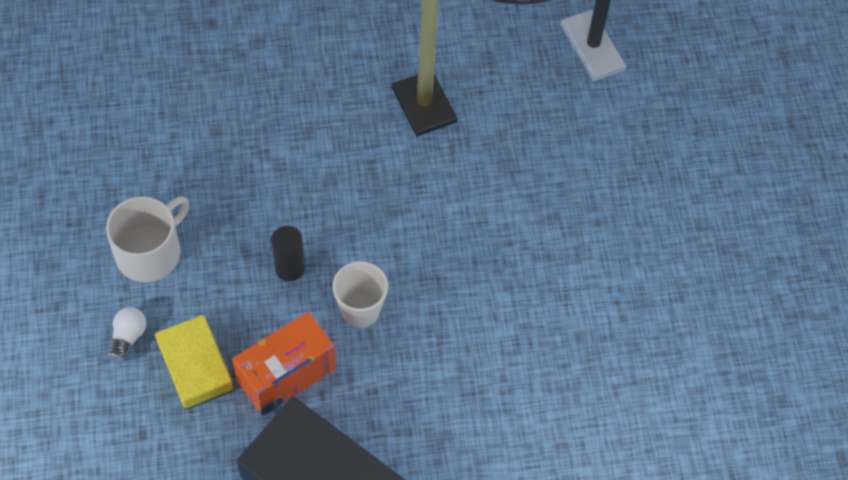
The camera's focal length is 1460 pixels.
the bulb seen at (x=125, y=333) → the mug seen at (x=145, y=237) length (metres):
0.17
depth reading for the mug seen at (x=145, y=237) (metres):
2.04
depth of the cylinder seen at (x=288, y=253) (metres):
1.94
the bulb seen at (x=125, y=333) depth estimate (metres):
1.93
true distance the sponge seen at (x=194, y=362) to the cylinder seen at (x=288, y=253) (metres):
0.19
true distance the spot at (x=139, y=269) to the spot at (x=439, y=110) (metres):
0.50
